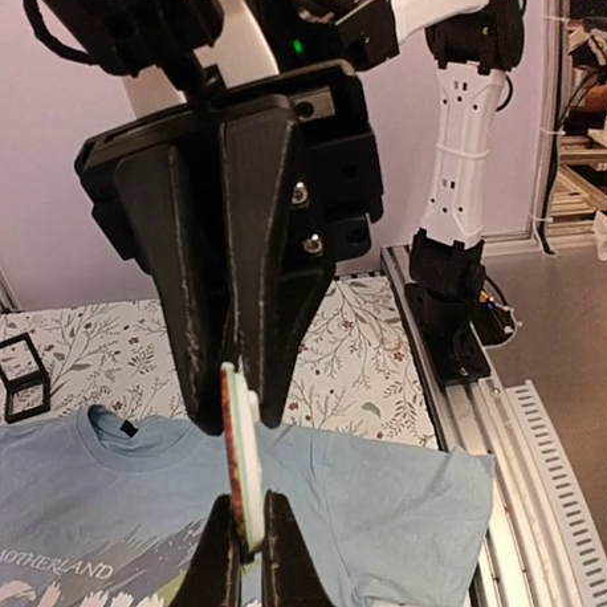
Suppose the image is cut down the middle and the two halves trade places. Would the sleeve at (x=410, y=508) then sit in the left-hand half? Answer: yes
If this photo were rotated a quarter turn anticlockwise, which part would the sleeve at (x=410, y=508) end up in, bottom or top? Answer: top
